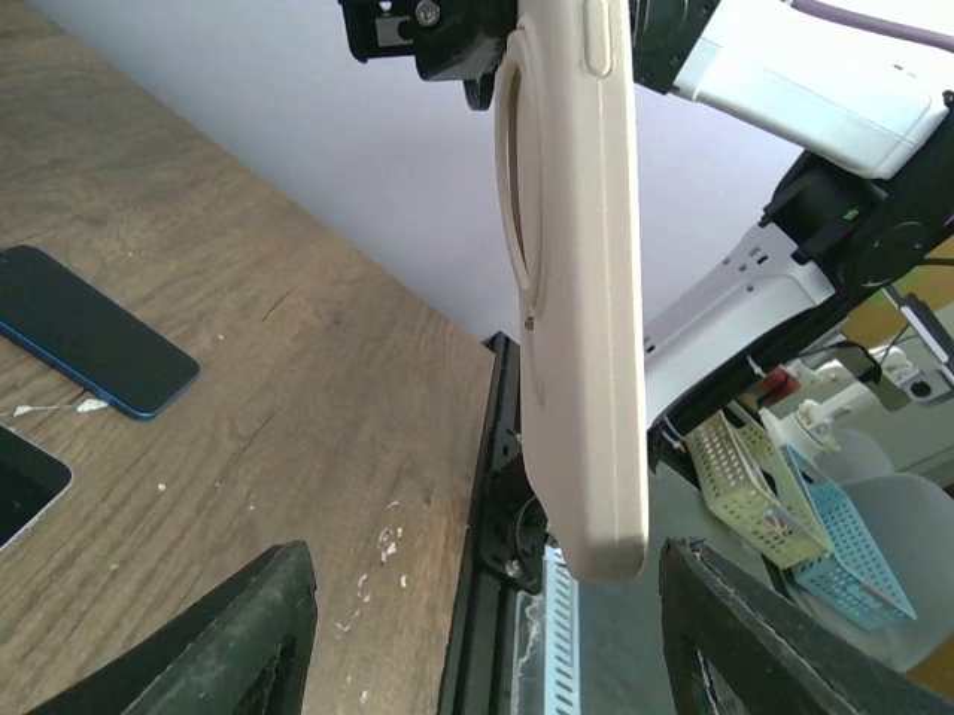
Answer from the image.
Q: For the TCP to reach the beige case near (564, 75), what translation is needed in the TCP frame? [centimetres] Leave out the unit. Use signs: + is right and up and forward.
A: 1.1, 7.4, 2.4
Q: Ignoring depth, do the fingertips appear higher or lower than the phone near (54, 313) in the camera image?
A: lower
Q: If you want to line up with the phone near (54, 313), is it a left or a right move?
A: left
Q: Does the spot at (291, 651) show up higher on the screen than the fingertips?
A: no
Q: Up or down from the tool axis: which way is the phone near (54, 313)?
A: down
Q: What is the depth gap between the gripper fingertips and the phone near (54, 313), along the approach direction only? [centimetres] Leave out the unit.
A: 29.1
